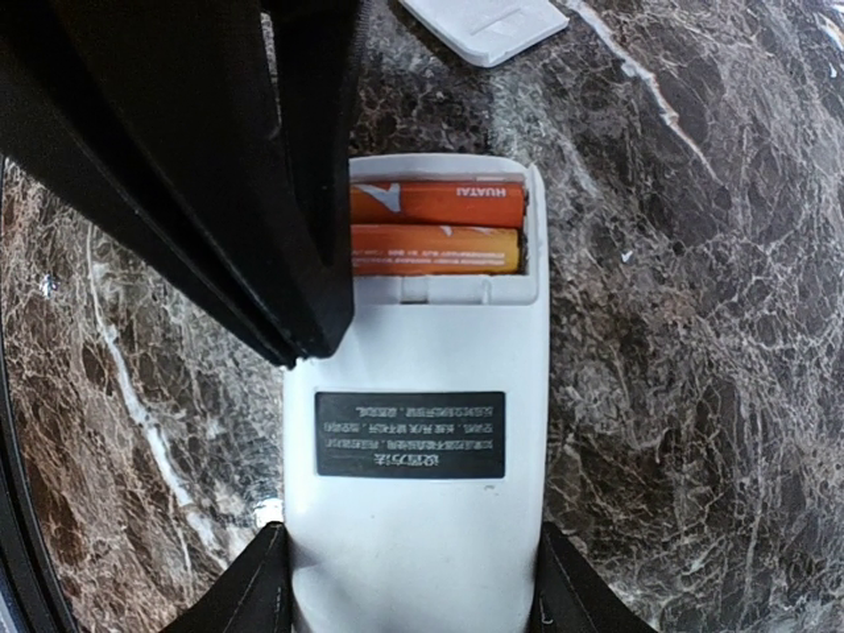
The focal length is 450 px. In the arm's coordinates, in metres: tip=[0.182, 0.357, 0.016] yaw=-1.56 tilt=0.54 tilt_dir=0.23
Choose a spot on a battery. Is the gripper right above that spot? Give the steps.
Battery: at (479, 203)
Where the gripper would land: (411, 547)
Gap right in the picture: about 0.015 m
Gap up in the picture: about 0.074 m
Picture right, in the arm's axes = (cos(yaw), sin(yaw)) = (cos(-1.56), sin(-1.56)) = (0.011, -1.000)
Picture up, in the arm's axes = (-sin(yaw), cos(yaw)) = (1.000, 0.011)
Move = gap right * picture right + gap up * picture up = 0.015 * (0.011, -1.000) + 0.074 * (1.000, 0.011) = (0.074, -0.014) m
New position = tip + move = (0.182, 0.357) + (0.074, -0.014) = (0.256, 0.343) m
Distance to move = sqrt(0.074^2 + (-0.014)^2) = 0.075 m
Lined up (within 0.02 m)? 0.075 >= 0.02, so no
